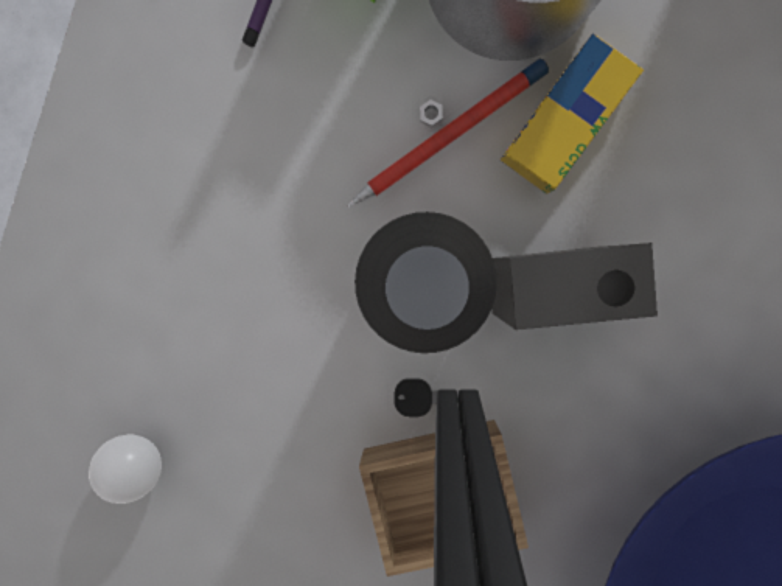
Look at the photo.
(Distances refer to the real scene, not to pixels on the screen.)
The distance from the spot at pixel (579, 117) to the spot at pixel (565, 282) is 10.7 centimetres.
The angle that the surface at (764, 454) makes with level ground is 44 degrees.
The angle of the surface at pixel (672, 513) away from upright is 50 degrees.
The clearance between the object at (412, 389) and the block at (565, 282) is 5.1 centimetres.
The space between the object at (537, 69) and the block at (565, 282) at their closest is 6.8 centimetres.
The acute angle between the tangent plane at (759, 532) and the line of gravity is 90 degrees.
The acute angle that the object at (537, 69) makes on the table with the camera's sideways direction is 35 degrees.
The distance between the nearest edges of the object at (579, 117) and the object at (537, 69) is 0.7 centimetres.
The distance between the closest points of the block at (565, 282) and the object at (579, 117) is 3.4 centimetres.
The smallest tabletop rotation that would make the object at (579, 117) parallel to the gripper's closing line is 54 degrees.
